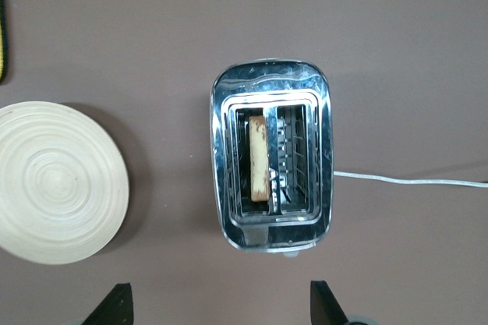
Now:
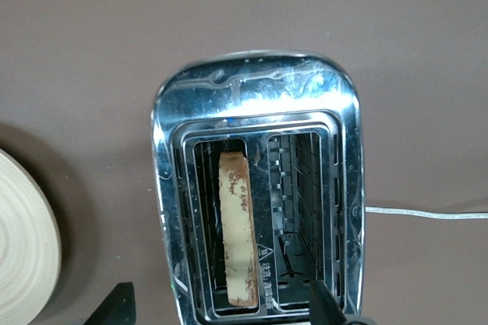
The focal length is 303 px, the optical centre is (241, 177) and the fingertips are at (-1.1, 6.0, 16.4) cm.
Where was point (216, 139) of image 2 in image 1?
[247, 107]
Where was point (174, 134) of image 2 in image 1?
[223, 103]
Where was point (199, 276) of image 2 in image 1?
[234, 189]
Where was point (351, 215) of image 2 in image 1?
[325, 155]
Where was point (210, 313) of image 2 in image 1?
[239, 214]
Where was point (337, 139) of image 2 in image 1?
[317, 109]
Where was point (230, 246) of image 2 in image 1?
[255, 158]
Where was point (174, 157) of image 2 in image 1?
[223, 117]
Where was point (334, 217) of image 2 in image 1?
[315, 156]
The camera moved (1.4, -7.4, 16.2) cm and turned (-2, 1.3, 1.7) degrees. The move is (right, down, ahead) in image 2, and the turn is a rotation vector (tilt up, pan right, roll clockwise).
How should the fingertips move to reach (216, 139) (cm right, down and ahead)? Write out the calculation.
In image 1: (247, 107)
Lens distortion: small
Without the rotation = (247, 107) rotated by (2, -1.3, -1.7) degrees = (238, 96)
Parallax in y = 96 - 139 = -43 px
Pixels from centre = 96 - 177 = -81 px
Depth = (focal length * move down - pixels from centre * move ahead) / parallax = (303 * (-7.4) - (-81) * 16.2) / (-43) = (-2242.2 - (-1312.2)) / (-43) = -930 / (-43) = 21.6 cm
Right of the camera = (x - centre x) * depth / focal length = (216 - 241) * 21.6 / 303 = -1.8 cm
Down from the camera = (y - centre y) * depth / focal length = (139 - 177) * 21.6 / 303 = -2.7 cm
Offset = (right, down, depth) - fingertips = (-1.8, -2.7, 21.6) - (-1.1, 6.0, 16.4) = (-0.7, -8.7, 5.2) cm
If I closed now, would that point be between the fingertips? no
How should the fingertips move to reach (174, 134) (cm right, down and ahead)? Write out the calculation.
In image 1: (223, 103)
Lens distortion: small
Without the rotation = (223, 103) rotated by (2, -1.3, -1.7) degrees = (214, 92)
Parallax in y = 92 - 134 = -42 px
Pixels from centre = 92 - 177 = -85 px
Depth = (focal length * move down - pixels from centre * move ahead) / parallax = (303 * (-7.4) - (-85) * 16.2) / (-42) = (-2242.2 - (-1377)) / (-42) = -865.2 / (-42) = 20.6 cm
Right of the camera = (x - centre x) * depth / focal length = (174 - 241) * 20.6 / 303 = -4.6 cm
Down from the camera = (y - centre y) * depth / focal length = (134 - 177) * 20.6 / 303 = -2.9 cm
Offset = (right, down, depth) - fingertips = (-4.6, -2.9, 20.6) - (-1.1, 6.0, 16.4) = (-3.5, -8.9, 4.2) cm
If I closed now, would that point be between the fingertips? no
